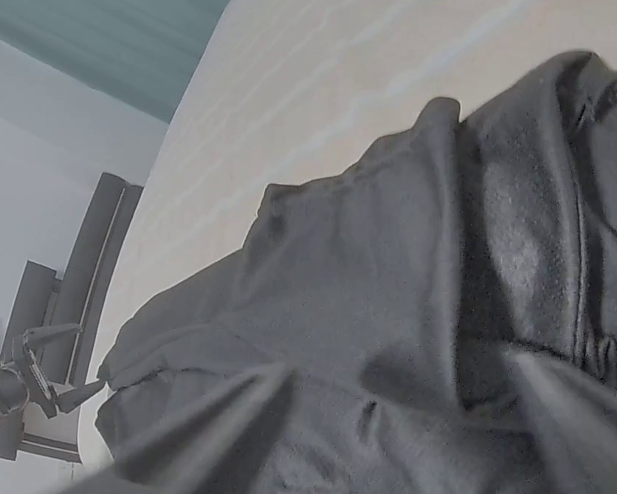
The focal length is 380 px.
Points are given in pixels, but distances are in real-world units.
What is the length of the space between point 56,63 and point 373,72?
265.2 centimetres

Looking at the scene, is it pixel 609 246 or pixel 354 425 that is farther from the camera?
pixel 354 425

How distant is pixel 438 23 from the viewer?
0.175 meters

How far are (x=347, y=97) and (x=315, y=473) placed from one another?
7.98 inches

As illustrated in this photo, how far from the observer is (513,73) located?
0.125 m

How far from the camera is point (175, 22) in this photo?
1.787m

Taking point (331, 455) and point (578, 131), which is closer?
point (578, 131)

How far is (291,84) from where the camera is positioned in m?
0.331

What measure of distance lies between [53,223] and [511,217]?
2498mm

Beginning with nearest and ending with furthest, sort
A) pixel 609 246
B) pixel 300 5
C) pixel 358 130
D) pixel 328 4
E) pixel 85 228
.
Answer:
pixel 609 246 < pixel 358 130 < pixel 328 4 < pixel 300 5 < pixel 85 228

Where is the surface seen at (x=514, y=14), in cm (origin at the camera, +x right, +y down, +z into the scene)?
(8.8, -10.1, 13.1)

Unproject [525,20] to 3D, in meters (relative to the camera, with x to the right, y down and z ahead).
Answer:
(0.089, -0.094, 0.125)

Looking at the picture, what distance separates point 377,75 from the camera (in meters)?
0.210

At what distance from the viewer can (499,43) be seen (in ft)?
0.443

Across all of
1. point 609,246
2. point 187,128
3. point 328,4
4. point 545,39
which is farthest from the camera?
point 187,128

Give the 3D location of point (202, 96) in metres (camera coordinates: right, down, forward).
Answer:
(-0.231, -0.304, 0.765)

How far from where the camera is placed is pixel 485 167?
0.371 ft

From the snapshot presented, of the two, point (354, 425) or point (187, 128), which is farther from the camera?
point (187, 128)

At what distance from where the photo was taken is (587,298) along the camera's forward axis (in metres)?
0.082

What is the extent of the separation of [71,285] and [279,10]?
6.702ft

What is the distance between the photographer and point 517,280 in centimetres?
9.7

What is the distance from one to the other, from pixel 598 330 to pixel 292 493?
12.2 cm

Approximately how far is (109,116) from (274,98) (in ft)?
7.630
